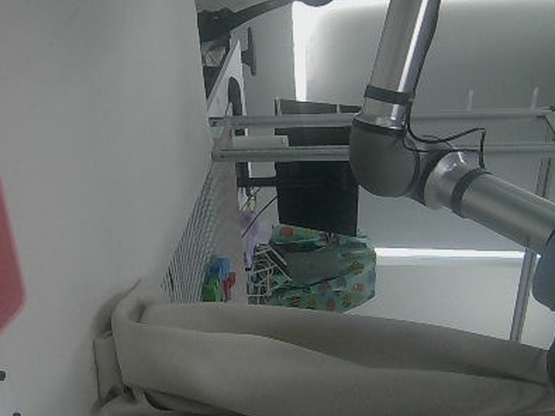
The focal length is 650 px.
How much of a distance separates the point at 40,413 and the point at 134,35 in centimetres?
59.6

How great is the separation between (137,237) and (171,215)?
0.214 meters

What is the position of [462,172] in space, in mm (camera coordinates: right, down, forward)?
(258, -49, 941)

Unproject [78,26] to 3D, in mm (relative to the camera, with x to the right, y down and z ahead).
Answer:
(-240, -220, 773)

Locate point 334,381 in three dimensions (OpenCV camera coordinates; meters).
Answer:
(0.067, 0.204, 0.769)

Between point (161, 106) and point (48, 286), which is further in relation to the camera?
point (161, 106)

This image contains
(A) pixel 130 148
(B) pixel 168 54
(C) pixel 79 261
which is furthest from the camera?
(B) pixel 168 54

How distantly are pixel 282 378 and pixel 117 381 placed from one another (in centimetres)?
22.2

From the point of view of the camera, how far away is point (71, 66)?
74.8 centimetres

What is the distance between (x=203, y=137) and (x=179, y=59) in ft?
0.822

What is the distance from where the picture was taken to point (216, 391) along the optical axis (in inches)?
30.24

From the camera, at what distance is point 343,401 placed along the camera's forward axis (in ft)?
2.496

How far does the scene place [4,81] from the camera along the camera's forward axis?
0.591m

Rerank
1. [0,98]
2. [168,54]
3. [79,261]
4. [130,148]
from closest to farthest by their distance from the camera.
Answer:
[0,98] < [79,261] < [130,148] < [168,54]

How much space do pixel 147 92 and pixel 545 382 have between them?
72.0 cm

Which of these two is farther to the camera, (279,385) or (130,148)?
(130,148)

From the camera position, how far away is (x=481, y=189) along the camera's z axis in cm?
91.5

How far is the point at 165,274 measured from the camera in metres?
1.138

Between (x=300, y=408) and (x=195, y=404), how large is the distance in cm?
13.6

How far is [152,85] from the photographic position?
1102 millimetres

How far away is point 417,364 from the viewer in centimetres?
81.7

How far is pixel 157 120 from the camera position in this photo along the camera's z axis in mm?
1125
